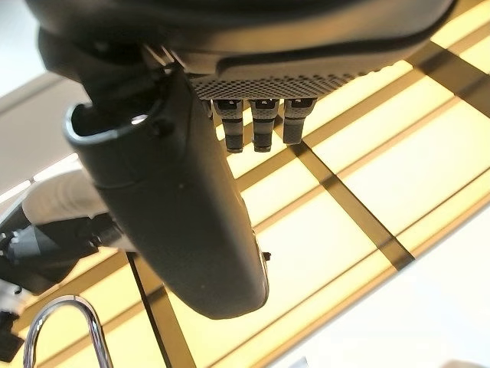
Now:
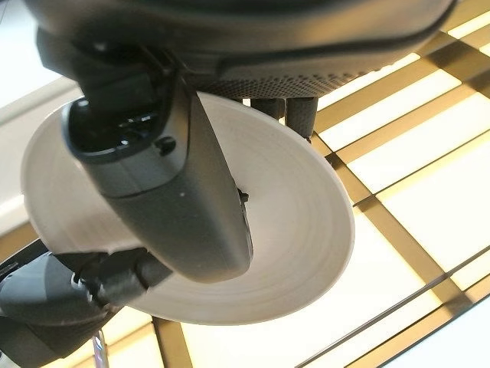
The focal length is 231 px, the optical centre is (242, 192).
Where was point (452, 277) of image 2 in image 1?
[398, 240]
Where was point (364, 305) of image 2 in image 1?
[327, 268]
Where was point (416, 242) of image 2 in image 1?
[369, 213]
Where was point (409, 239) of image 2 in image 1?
[364, 210]
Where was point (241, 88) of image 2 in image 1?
on the gripper
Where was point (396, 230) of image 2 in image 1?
[354, 203]
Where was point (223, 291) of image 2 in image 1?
hidden
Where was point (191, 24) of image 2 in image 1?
on the gripper
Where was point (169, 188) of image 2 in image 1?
on the gripper
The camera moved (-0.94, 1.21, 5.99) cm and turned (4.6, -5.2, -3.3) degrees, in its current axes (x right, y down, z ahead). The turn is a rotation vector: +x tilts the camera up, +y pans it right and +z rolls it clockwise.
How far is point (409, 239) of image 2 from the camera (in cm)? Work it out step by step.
In image 1: (364, 210)
Lens distortion: small
Without the rotation = (364, 210) rotated by (-4.6, 5.2, 3.3) degrees = (392, 238)
Parallax in x = 392 - 409 = -17 px
Pixels from centre = 392 - 242 = 150 px
Depth = (focal length · move right - pixels from centre · move ahead) / parallax = (231 · (-0.94) - 150 · 5.99) / (-17) = (-217.14 - 898.5) / (-17) = -1115.64 / (-17) = 65.6 cm
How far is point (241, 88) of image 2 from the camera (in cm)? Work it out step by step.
In image 1: it moves with the camera, so can't triangulate
Estimated depth ≈ 7.3 cm
